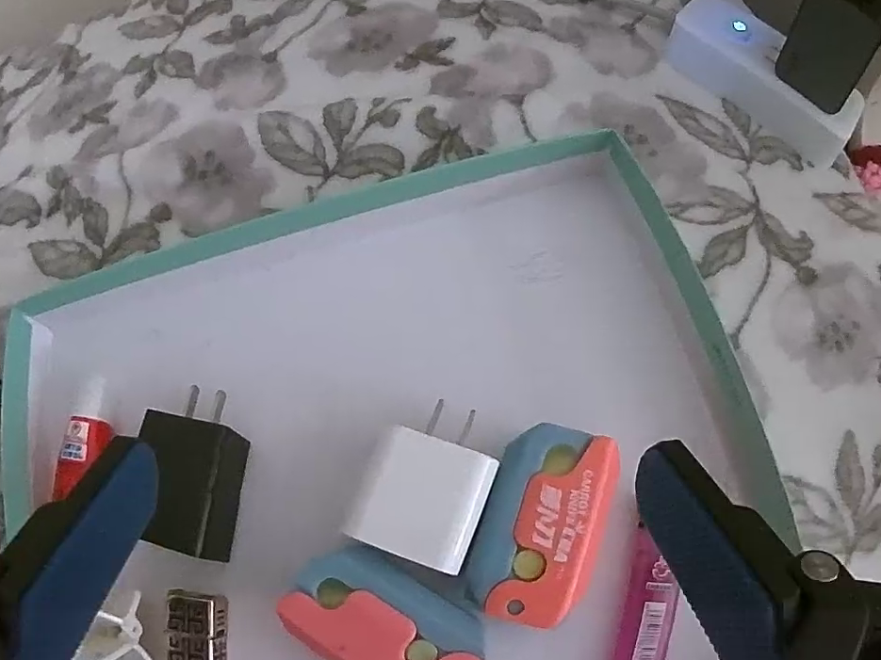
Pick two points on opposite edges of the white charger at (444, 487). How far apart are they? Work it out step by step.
Physical span ≈ 4.0 cm
Endpoints: (371, 460), (485, 503)
Span in pixels = √((485 - 371)² + (503 - 460)²) = 122 px
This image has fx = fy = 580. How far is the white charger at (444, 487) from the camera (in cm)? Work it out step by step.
Depth = focal length × physical span / span in pixels = 580 × 4.0 / 122 = 19.0 cm
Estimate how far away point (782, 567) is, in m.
0.061
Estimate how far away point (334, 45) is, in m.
0.319
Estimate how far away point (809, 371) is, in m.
0.197
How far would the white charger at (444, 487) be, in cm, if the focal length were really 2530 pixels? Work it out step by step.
Depth = focal length × physical span / span in pixels = 2530 × 4.0 / 122 = 83.0 cm
